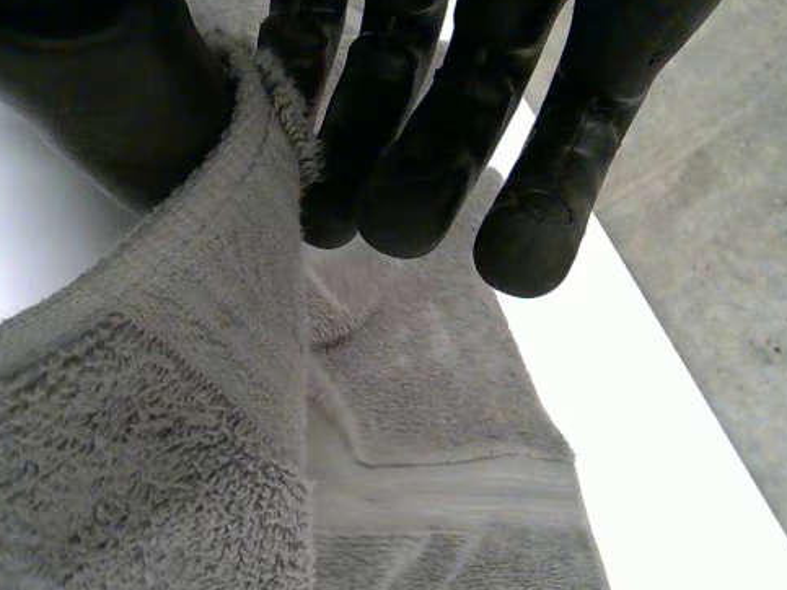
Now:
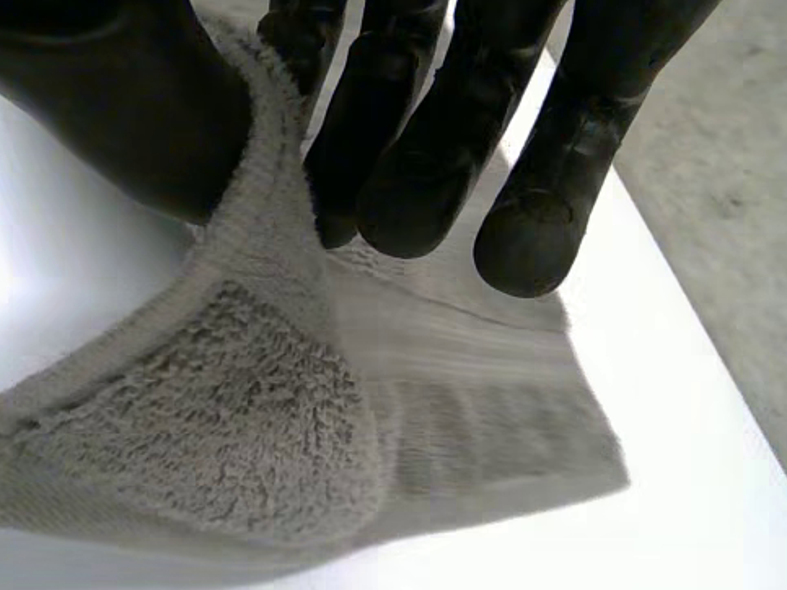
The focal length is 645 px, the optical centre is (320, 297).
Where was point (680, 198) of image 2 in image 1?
[718, 339]
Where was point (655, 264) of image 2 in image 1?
[696, 408]
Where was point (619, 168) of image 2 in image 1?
[654, 306]
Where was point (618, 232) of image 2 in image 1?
[657, 375]
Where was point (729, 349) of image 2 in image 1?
[778, 499]
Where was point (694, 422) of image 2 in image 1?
[750, 586]
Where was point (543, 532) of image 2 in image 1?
out of view
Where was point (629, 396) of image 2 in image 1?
[681, 562]
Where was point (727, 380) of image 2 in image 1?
[779, 533]
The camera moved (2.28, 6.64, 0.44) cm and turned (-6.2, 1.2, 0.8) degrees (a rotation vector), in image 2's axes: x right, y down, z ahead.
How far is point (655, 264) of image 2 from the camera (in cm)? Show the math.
In image 1: (696, 408)
Lens distortion: small
Corrected for the turn = (696, 408) rotated by (6.2, -1.2, -0.8) degrees = (675, 331)
Parallax in y = 331 - 264 = 67 px
Pixels from centre = 331 - 297 = 34 px
Depth = (focal length * move down - pixels from centre * move ahead) / parallax = (645 * 6.64 - 34 * 0.44) / 67 = (4282.8 - 14.96) / 67 = 4267.84 / 67 = 63.7 cm
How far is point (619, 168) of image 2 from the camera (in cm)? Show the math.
In image 1: (654, 306)
Lens distortion: small
Corrected for the turn = (654, 306) rotated by (6.2, -1.2, -0.8) degrees = (638, 232)
Parallax in y = 232 - 168 = 64 px
Pixels from centre = 232 - 297 = -65 px
Depth = (focal length * move down - pixels from centre * move ahead) / parallax = (645 * 6.64 - (-65) * 0.44) / 64 = (4282.8 - (-28.6)) / 64 = 4311.4 / 64 = 67.4 cm
